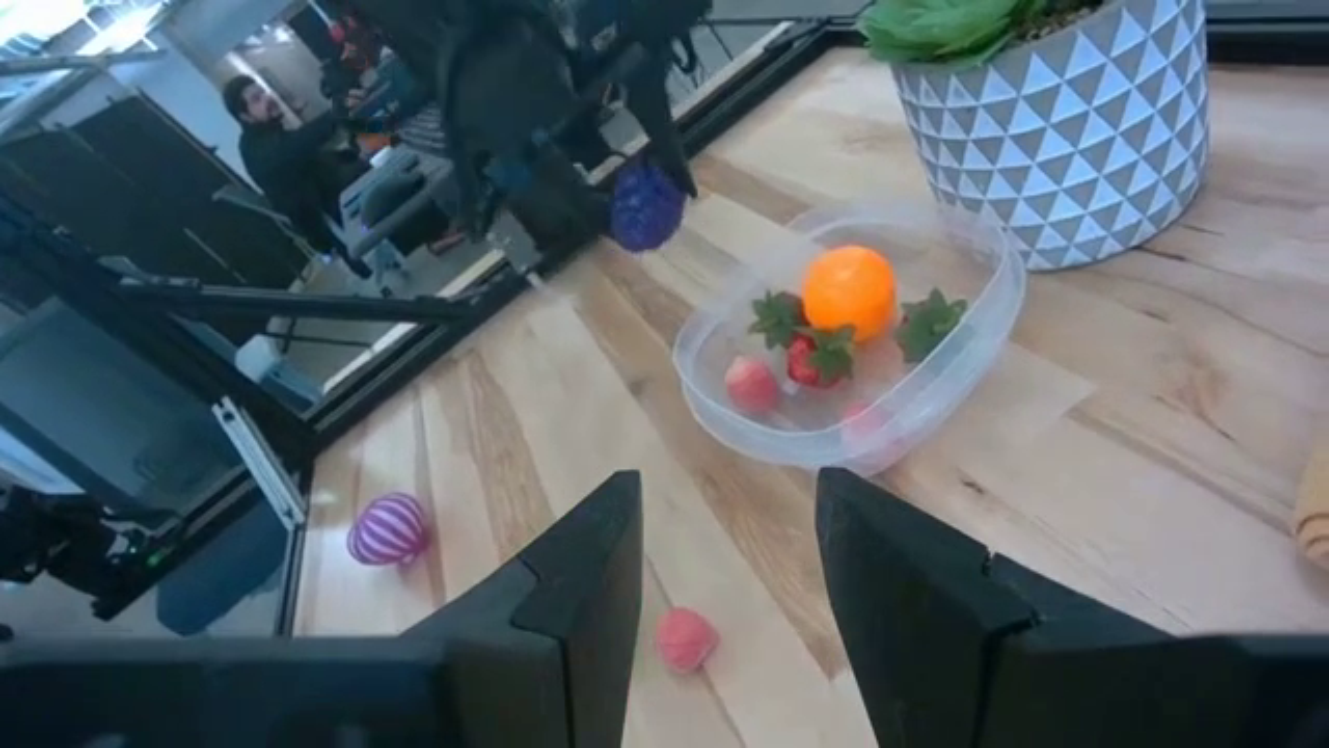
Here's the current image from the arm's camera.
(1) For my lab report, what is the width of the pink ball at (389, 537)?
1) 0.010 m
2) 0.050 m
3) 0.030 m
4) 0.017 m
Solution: 2
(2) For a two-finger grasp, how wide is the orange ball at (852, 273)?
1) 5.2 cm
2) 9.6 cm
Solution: 1
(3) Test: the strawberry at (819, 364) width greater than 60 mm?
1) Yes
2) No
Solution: 2
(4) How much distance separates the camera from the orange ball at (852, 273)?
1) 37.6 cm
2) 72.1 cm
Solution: 1
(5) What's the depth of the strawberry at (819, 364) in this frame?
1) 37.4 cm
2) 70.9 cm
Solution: 1
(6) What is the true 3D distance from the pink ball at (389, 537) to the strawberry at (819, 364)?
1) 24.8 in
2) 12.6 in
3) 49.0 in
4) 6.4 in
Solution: 2
